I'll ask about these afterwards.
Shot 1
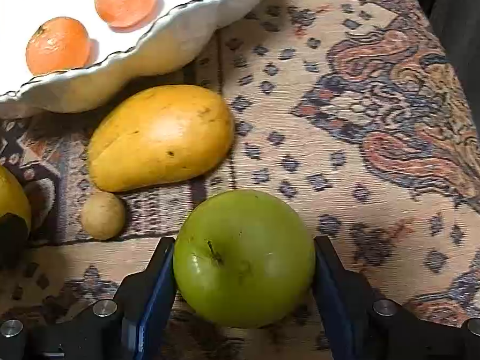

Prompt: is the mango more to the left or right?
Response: left

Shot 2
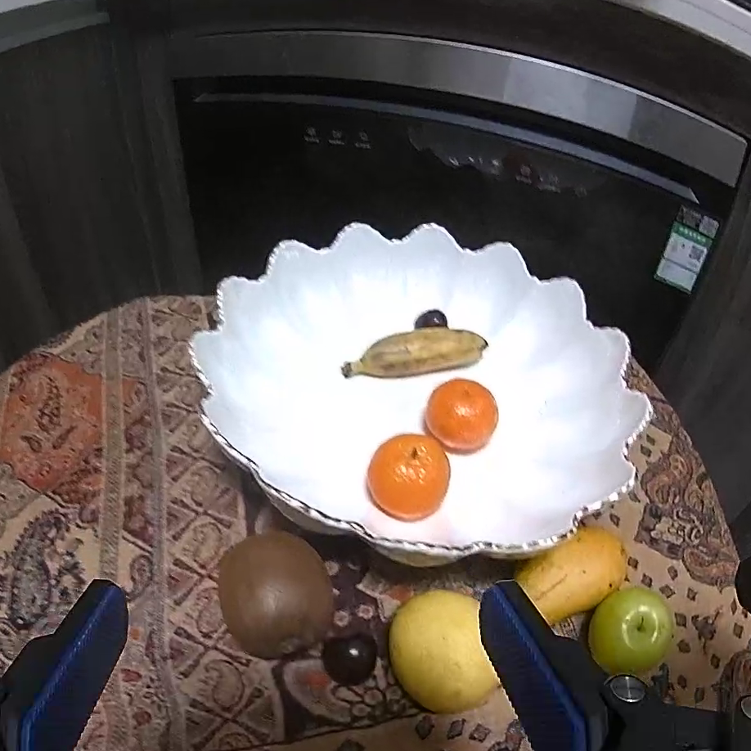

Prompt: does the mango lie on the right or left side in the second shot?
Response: right

